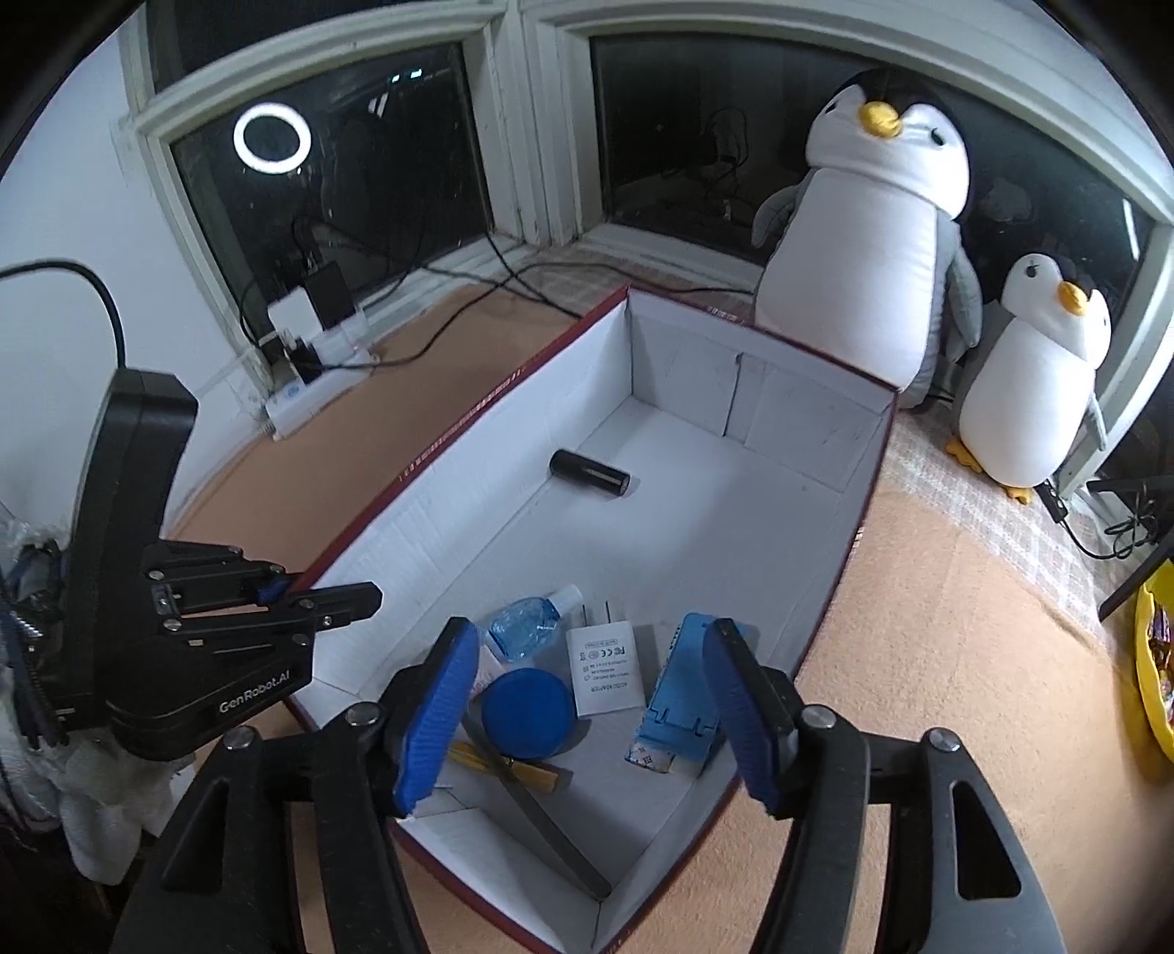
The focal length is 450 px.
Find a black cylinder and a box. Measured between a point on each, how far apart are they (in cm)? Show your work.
Black cylinder: at (569, 465), depth: about 30.7 cm
Box: at (752, 445), depth: about 31.9 cm
Difference in the image plane: about 13.6 cm
Depth difference = 31.9 - 30.7 = 1.2 cm
Straight-line distance = sqrt(difference in the image plane^2 + depth difference^2) = sqrt(13.6^2 + 1.2^2) = 13.7 cm
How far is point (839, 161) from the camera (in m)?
0.22
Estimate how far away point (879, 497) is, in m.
0.29
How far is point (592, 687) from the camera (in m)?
0.21
